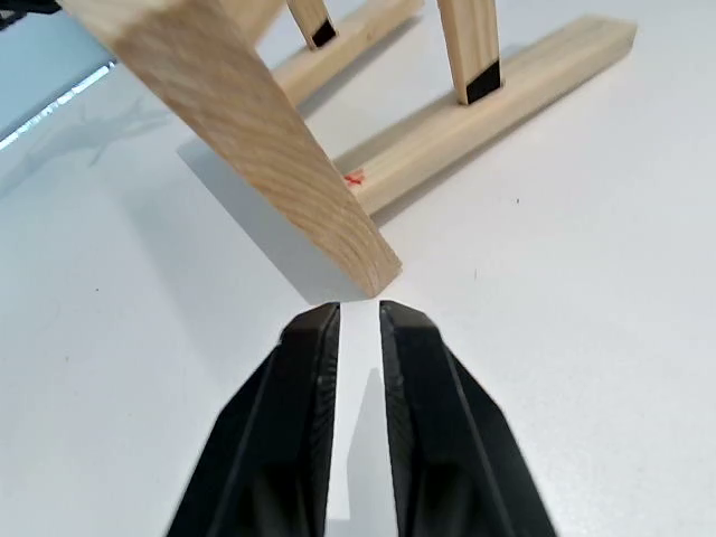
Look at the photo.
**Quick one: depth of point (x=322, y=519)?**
Depth: 2.9 inches.

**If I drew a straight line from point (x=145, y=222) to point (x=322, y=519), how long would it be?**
It's about 11.1 inches.

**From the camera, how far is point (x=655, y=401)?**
Somewhere near 4.7 inches.

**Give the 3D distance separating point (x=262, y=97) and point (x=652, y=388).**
Somewhere around 6.4 inches.

